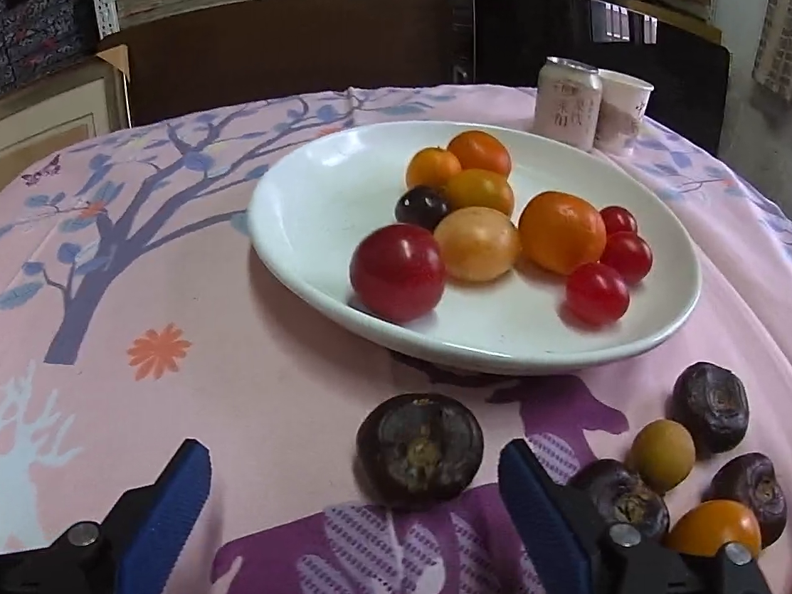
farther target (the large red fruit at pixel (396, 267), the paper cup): The paper cup
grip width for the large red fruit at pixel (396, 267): 4 cm
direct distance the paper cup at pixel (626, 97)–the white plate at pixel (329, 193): 32 cm
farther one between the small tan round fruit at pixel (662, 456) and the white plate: The white plate
